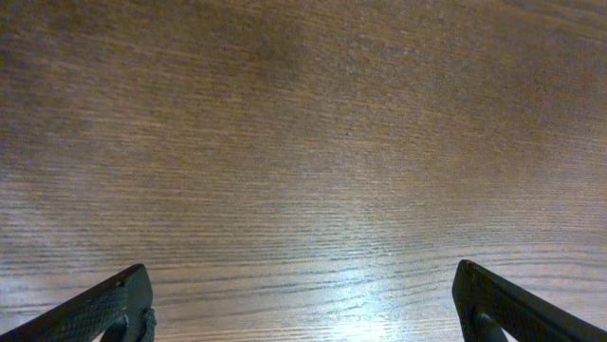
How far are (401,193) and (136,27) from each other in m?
0.14

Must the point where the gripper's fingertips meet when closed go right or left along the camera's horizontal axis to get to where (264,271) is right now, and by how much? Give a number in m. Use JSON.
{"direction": "left", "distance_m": 0.020}

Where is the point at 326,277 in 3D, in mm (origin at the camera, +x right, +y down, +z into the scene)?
(12, 57, 166)

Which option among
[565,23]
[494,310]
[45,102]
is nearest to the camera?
[494,310]

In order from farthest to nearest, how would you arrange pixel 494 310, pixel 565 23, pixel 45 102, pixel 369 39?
1. pixel 565 23
2. pixel 369 39
3. pixel 45 102
4. pixel 494 310

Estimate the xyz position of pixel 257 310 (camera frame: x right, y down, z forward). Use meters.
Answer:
(-0.025, 0.072, 0.159)

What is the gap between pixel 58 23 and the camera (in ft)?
0.36

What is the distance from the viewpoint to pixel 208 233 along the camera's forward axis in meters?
0.14

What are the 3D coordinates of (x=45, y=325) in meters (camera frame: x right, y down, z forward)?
(-0.051, 0.030, 0.060)

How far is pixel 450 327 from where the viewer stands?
19.9 cm

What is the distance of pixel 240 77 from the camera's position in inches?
5.18

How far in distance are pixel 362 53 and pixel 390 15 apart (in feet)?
0.07

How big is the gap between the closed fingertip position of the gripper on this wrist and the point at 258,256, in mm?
62

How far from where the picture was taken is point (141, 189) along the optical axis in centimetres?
13.2

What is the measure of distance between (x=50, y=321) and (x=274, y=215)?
0.10 metres

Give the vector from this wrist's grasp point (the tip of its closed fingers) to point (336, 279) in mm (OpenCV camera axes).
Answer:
(18, 25, 72)

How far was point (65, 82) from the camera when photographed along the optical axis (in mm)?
116

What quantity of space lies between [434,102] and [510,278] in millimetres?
136

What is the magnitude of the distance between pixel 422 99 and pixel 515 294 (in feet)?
0.35

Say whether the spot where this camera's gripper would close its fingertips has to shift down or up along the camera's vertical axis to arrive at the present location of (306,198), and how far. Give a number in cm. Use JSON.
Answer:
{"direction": "up", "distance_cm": 2.1}

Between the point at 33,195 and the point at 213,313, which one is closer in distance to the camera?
the point at 33,195

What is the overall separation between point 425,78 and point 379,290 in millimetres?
118

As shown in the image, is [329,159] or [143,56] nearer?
[143,56]

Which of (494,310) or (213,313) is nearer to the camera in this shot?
(494,310)

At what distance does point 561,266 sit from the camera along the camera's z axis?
0.21 meters

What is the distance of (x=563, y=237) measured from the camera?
0.21 metres

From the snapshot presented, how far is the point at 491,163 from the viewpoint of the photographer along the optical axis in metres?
0.18
